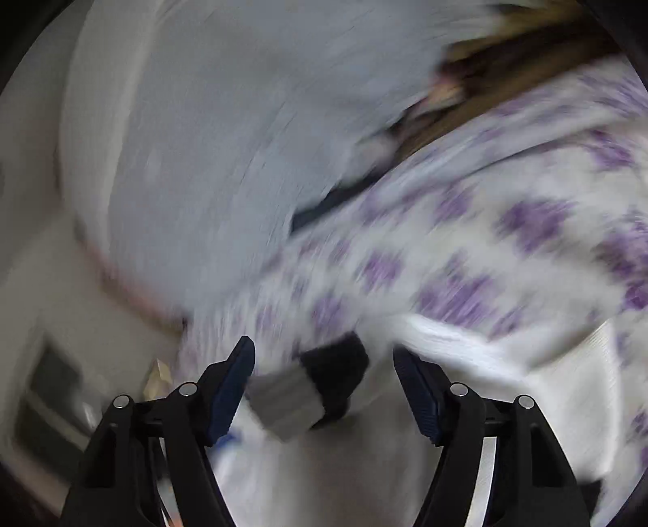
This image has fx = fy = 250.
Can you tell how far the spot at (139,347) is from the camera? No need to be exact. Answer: around 1.35 metres
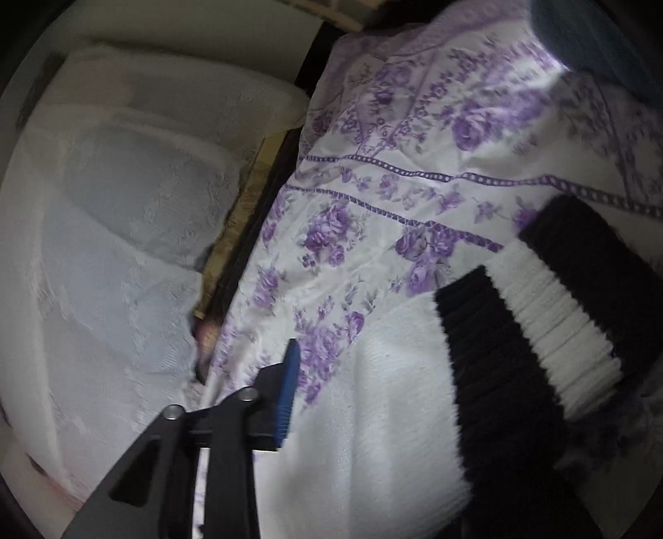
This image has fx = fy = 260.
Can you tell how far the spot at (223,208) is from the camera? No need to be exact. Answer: around 0.43 metres
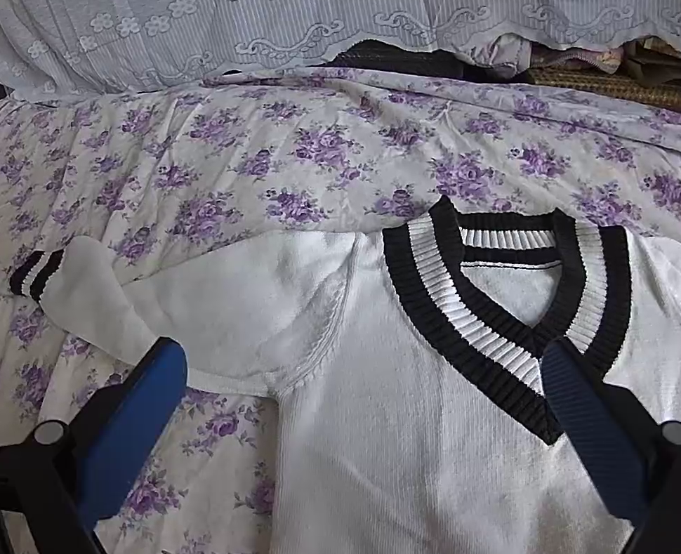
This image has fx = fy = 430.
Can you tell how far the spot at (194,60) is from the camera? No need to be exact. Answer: around 0.63 metres
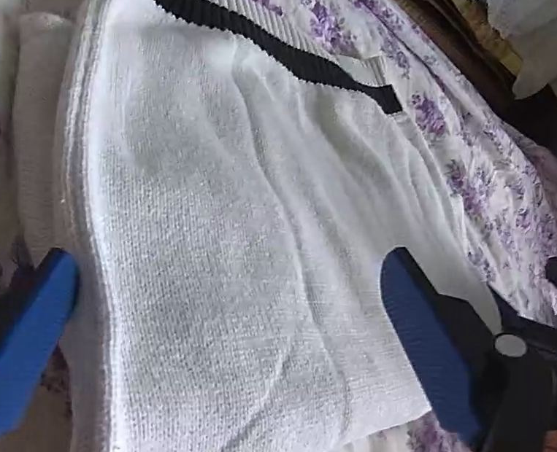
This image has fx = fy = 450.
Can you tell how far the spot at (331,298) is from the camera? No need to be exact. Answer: around 0.20 metres
